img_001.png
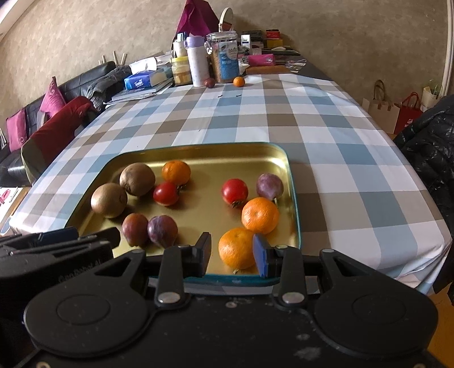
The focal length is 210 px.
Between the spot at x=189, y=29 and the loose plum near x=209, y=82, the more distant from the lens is the spot at x=189, y=29.
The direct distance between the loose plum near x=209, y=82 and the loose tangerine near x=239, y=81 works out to 0.100 meters.
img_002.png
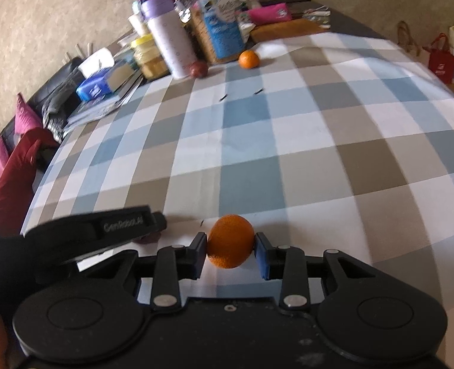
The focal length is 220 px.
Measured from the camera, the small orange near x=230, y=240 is 0.128 meters away.
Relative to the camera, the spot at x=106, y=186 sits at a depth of 0.292 meters.
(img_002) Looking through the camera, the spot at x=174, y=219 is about 0.220 meters away.
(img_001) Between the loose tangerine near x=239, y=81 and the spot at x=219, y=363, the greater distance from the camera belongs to the loose tangerine near x=239, y=81.
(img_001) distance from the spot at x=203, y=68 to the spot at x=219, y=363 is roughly 0.762 meters
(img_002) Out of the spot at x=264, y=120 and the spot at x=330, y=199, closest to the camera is the spot at x=330, y=199.
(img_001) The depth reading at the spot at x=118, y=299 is 0.050 meters.
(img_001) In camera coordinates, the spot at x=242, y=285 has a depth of 0.181 meters.
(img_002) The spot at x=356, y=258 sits 0.145 meters from the camera.
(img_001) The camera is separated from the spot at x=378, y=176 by 0.281 meters.
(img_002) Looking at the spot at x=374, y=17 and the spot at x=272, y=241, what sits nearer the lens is the spot at x=272, y=241.
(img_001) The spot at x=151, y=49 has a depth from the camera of 1.524 meters.
